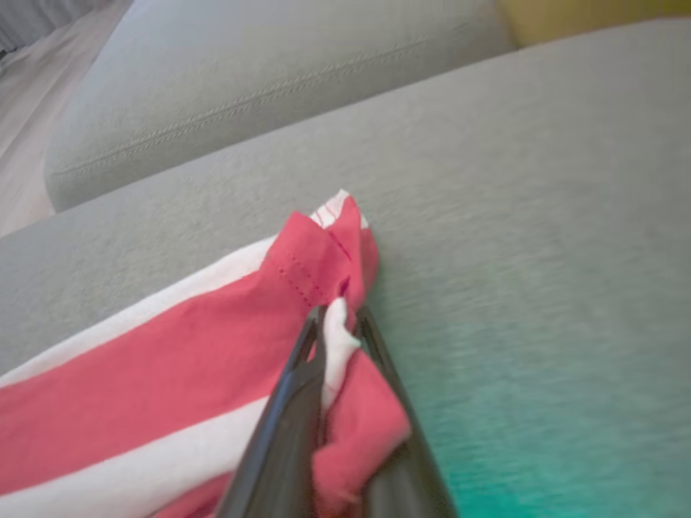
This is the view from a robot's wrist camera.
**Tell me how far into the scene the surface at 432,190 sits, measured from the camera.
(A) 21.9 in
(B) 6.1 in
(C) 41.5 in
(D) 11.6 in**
B

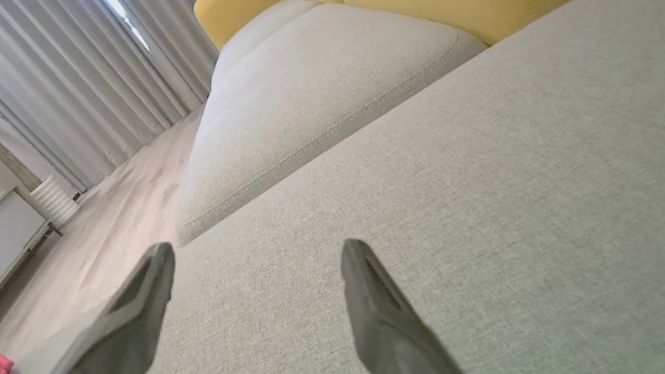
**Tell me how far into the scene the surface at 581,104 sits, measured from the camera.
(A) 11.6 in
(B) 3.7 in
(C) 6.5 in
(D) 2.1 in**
A

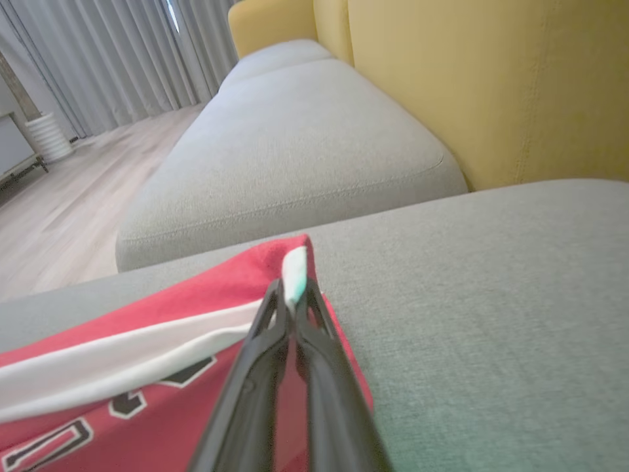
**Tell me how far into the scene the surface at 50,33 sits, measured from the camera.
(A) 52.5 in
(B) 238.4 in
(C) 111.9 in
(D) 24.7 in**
C

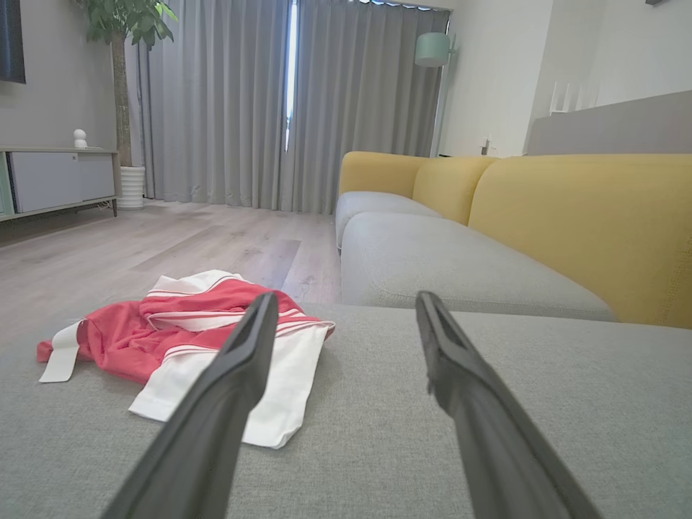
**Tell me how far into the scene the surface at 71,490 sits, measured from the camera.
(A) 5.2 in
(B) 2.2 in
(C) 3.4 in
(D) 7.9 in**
D

